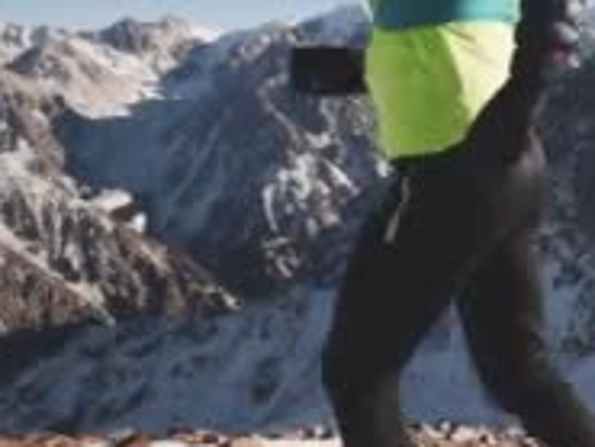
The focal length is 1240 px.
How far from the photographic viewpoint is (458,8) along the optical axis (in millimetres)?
4044

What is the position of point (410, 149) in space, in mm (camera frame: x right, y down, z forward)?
(376, -245, 4086)

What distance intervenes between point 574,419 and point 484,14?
141 cm

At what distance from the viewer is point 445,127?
401 centimetres

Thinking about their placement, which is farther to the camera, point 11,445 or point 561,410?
point 11,445

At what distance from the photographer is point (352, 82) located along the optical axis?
5.00m

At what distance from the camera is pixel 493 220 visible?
13.3ft

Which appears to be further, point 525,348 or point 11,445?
point 11,445

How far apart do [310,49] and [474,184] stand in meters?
1.51

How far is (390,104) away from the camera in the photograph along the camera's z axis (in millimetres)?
4150

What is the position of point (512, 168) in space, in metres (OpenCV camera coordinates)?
(0.72, -0.18, 4.06)

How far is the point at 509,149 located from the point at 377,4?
74 centimetres

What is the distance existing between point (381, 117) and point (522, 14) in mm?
655

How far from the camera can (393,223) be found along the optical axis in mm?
4200

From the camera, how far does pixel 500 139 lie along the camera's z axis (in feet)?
13.0

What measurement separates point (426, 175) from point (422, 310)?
0.46 metres

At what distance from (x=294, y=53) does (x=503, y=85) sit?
4.90ft

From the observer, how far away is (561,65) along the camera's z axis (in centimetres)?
401

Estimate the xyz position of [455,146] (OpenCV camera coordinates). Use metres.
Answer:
(0.52, -0.25, 4.01)

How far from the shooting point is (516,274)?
170 inches

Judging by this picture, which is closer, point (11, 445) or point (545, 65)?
point (545, 65)
